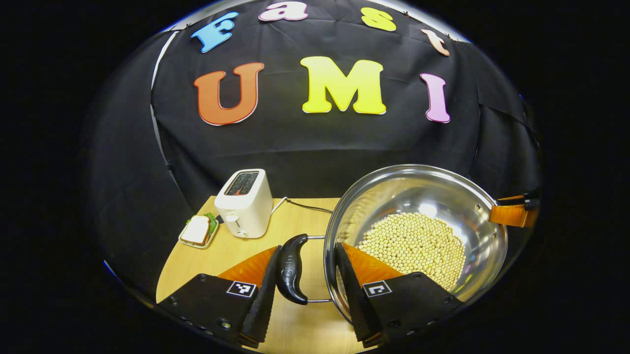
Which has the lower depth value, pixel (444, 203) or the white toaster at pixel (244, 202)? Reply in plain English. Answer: In the comparison between pixel (444, 203) and the white toaster at pixel (244, 202), the closer to the camera is pixel (444, 203).
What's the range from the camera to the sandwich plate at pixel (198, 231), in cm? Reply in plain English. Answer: The distance from the camera to the sandwich plate at pixel (198, 231) is 38.0 centimetres.
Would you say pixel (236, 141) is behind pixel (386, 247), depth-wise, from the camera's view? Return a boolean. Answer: True
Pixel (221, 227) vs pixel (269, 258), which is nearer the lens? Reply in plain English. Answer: Measured from the camera, the closer of pixel (221, 227) and pixel (269, 258) is pixel (269, 258).
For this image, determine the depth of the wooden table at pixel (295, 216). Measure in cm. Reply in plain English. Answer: The camera is separated from the wooden table at pixel (295, 216) by 52.1 centimetres.
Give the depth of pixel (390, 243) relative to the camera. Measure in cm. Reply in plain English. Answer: Measured from the camera, pixel (390, 243) is 18.2 centimetres away.
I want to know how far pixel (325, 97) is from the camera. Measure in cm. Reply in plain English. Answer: Looking through the camera, pixel (325, 97) is about 52.3 centimetres away.
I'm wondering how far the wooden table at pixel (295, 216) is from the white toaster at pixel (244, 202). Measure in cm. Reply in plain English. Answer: The wooden table at pixel (295, 216) lies at a distance from the white toaster at pixel (244, 202) of about 20.8 centimetres.
